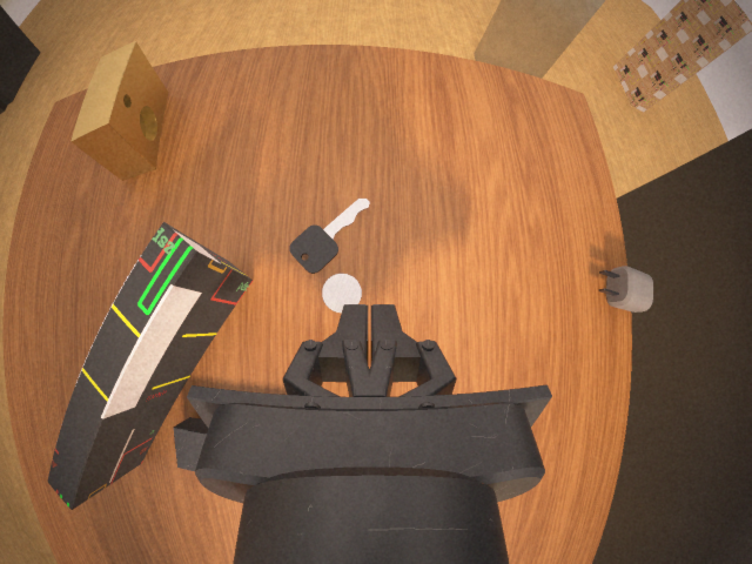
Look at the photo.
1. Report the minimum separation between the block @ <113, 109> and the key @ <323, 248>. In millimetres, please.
About 114 millimetres.
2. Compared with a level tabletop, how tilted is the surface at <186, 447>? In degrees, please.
About 0 degrees.
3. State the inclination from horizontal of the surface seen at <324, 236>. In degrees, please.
About 4 degrees.
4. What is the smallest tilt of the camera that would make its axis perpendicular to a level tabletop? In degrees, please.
About 10 degrees.
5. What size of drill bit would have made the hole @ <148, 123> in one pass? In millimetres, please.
About 25 millimetres.
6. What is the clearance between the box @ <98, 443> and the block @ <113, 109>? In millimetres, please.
About 90 millimetres.
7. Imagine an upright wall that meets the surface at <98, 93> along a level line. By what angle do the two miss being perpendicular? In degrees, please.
About 0 degrees.
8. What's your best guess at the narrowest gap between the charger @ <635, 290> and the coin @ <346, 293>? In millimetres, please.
About 158 millimetres.
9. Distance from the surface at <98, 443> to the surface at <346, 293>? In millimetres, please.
About 143 millimetres.
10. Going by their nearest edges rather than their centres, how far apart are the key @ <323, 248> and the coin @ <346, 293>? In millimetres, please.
About 6 millimetres.
